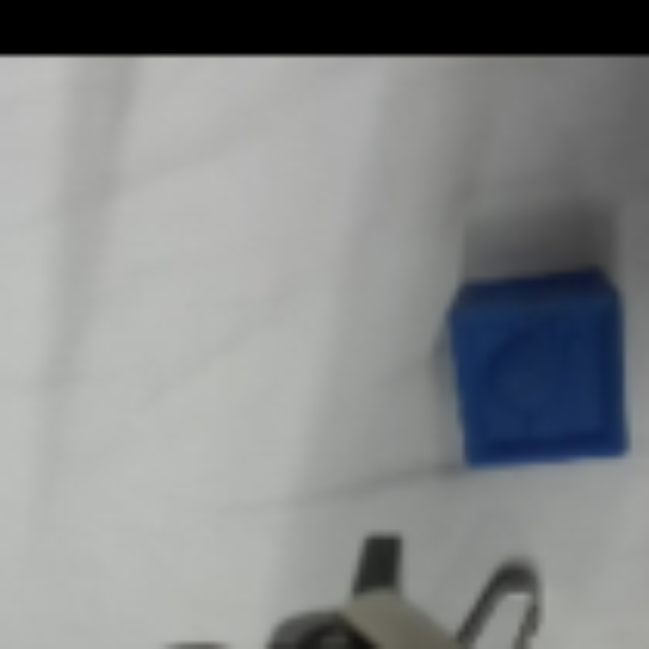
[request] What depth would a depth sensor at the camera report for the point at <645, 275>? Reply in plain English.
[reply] The camera is separated from the point at <645, 275> by 0.272 m.
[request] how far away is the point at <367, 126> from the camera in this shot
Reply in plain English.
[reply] The photo places the point at <367, 126> at a depth of 0.289 m.
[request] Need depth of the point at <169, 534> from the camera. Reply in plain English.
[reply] From the lens, the point at <169, 534> is about 0.340 m away.
